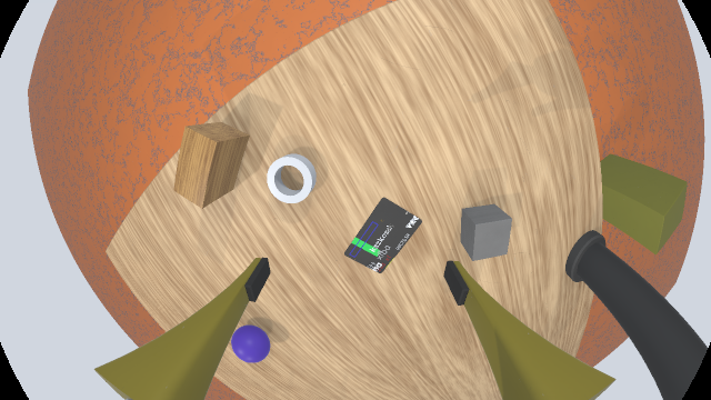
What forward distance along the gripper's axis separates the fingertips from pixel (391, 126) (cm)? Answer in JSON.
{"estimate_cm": 16.8}
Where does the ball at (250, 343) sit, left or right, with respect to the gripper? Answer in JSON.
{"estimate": "left"}
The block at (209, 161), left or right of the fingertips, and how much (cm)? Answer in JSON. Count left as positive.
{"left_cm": 13.4}
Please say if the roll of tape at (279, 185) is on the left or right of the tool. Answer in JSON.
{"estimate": "left"}
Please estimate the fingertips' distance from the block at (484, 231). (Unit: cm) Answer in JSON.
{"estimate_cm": 18.1}
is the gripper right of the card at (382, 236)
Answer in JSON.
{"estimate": false}
